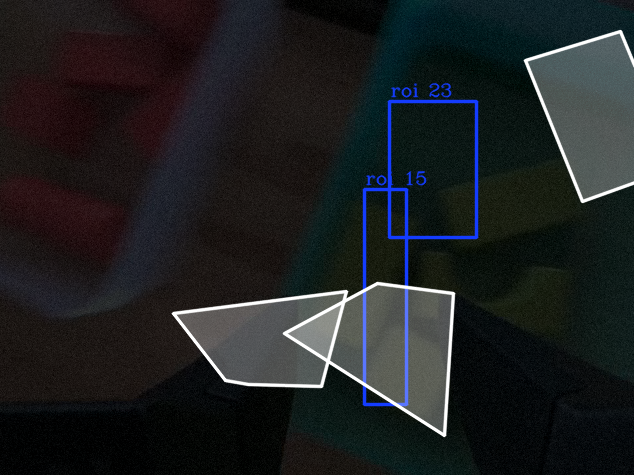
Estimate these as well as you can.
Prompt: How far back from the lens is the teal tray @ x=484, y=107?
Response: 22 cm

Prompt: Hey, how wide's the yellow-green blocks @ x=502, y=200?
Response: 3 cm

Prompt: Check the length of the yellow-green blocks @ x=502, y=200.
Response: 6 cm

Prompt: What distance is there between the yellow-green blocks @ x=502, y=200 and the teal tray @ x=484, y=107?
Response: 6 cm

